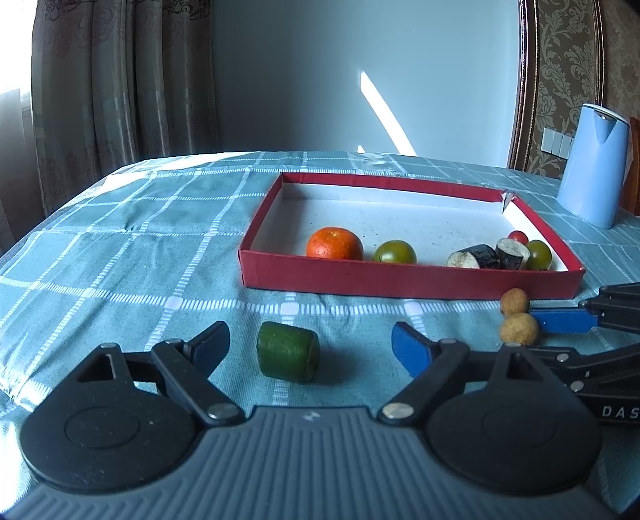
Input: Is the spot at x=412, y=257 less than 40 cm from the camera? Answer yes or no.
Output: Yes.
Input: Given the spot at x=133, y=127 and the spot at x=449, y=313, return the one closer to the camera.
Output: The spot at x=449, y=313.
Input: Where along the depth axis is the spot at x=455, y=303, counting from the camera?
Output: Around 21.5 cm.
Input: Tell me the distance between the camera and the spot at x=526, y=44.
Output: Around 62.3 cm.
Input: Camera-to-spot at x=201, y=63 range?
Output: Around 101.7 cm.
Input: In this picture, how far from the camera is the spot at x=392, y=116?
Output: Around 101.6 cm.
